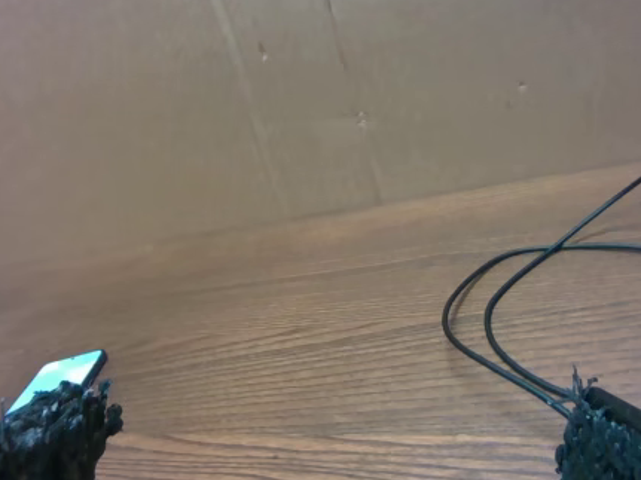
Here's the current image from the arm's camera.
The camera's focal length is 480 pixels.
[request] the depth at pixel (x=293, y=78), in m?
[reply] 0.591 m.
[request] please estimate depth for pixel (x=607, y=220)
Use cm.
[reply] 43.9 cm.
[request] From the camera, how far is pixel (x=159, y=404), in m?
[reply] 0.415 m.
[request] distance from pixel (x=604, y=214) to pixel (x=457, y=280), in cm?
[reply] 16.1 cm.
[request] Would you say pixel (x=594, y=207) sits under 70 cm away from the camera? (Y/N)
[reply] Y.
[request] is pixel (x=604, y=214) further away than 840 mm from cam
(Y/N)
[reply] N.
